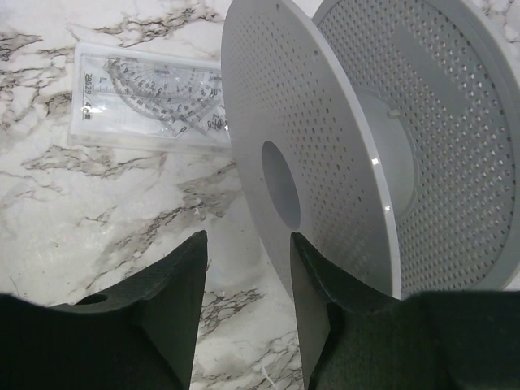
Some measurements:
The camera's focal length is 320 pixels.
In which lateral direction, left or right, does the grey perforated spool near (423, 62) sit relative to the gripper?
right
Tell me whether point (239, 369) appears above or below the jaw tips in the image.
Below
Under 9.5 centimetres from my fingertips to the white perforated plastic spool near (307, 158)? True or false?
True
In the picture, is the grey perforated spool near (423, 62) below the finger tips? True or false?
False
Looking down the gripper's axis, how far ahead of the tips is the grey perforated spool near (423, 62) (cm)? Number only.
5.3
